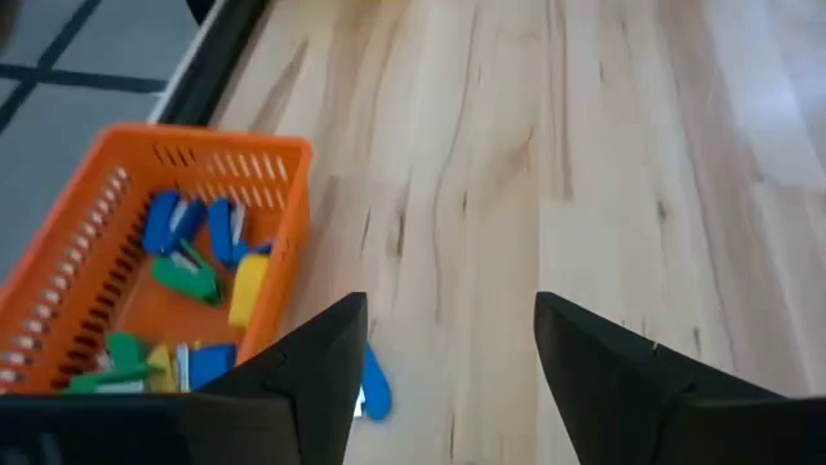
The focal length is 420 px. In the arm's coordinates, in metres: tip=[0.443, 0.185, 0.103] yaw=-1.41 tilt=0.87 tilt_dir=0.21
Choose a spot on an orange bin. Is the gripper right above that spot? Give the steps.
Orange bin: pixel (78, 258)
Spot straight below the gripper: (450, 387)
Gap right in the image ≈ -0.181 m
Gap up in the image ≈ 0.054 m
Image right, in the arm's axes = (cos(yaw), sin(yaw)) = (cos(-1.41), sin(-1.41)) = (0.160, -0.987)
Image up, in the arm's axes = (-sin(yaw), cos(yaw)) = (0.987, 0.160)
Move = gap right · image right + gap up · image up = -0.181 · (0.160, -0.987) + 0.054 · (0.987, 0.160) = (0.024, 0.187) m
Goal = tip + move = (0.443, 0.185) + (0.024, 0.187) = (0.467, 0.372) m
Distance to move = √(0.024² + 0.187²) = 0.189 m
Lined up (within 0.02 m)? 0.189 ≥ 0.02, so no
